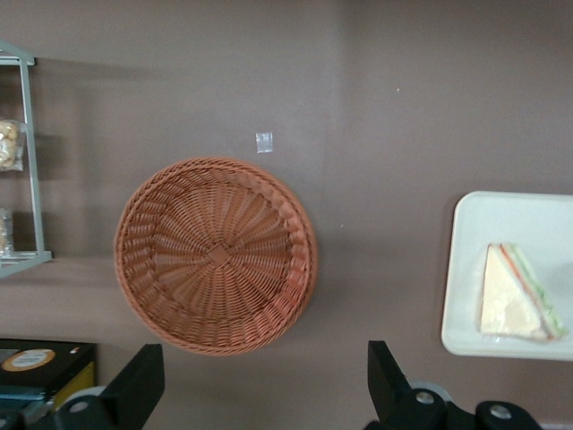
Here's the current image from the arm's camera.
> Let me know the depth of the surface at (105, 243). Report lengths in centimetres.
around 55.9 cm
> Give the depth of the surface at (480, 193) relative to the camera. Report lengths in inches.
around 21.1 in
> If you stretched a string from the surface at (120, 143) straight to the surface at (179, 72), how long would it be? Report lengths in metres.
around 0.144 m
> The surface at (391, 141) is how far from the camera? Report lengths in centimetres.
around 53.3 cm
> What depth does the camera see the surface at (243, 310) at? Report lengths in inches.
around 21.8 in
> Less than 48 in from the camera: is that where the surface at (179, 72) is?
yes
